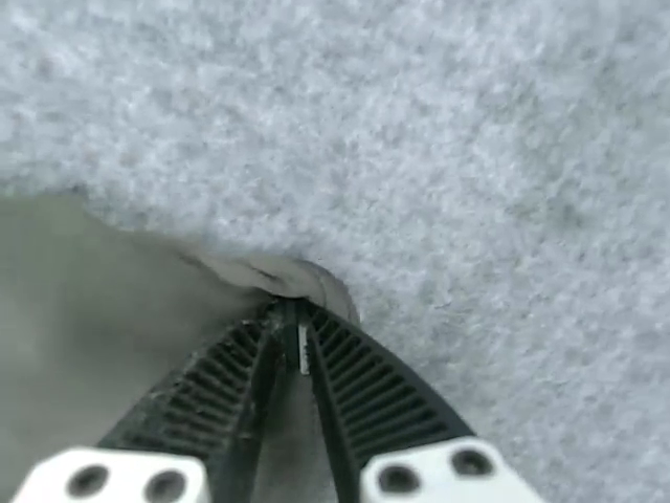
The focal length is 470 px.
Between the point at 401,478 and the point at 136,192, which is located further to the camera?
the point at 136,192

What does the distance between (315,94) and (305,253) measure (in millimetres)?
39

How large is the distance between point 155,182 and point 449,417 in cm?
8.2

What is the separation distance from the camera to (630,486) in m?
0.155

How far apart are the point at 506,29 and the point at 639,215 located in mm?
62

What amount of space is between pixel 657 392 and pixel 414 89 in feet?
0.397

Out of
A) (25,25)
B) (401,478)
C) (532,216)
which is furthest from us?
(532,216)

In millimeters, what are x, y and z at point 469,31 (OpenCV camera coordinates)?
(34, -51, 114)

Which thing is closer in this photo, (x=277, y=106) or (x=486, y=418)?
(x=277, y=106)

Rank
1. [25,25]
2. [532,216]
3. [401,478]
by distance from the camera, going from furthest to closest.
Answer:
1. [532,216]
2. [25,25]
3. [401,478]

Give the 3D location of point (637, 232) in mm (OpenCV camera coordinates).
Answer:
(85, -4, 131)

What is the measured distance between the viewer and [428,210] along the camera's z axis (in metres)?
0.122

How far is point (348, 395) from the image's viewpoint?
0.096m

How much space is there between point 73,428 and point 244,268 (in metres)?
0.062

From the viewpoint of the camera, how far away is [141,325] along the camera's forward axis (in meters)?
0.119

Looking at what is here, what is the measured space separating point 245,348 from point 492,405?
7.6cm

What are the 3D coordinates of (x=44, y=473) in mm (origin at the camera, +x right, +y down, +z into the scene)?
(-43, 35, 72)

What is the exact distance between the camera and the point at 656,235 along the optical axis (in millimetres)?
133

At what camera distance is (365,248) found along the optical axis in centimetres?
12.3

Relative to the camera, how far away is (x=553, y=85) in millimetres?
119

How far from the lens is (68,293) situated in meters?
0.113

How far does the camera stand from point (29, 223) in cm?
10.8

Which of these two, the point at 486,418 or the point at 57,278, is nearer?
the point at 57,278
